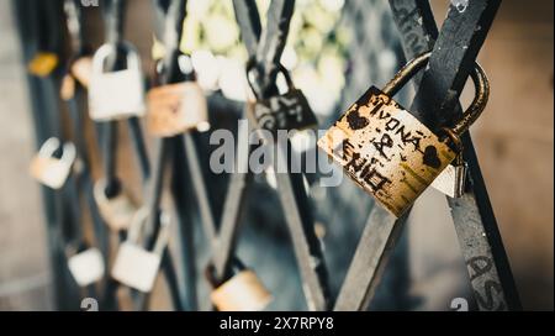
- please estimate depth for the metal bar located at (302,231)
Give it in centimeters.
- Roughly 34.9 centimeters.
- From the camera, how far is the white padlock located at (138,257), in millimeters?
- About 467 millimeters from the camera.
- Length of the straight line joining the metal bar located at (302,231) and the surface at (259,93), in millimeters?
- 67 millimeters or so.
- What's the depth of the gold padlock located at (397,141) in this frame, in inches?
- The camera is 10.5 inches from the gold padlock located at (397,141).
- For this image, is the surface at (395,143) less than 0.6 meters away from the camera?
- Yep
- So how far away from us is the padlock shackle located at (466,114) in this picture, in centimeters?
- Close to 26.9 centimeters.
